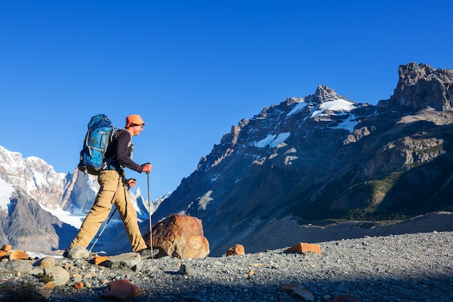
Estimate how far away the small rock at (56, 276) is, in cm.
651.2
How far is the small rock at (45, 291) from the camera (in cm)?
574.2
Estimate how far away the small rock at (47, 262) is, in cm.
771.5
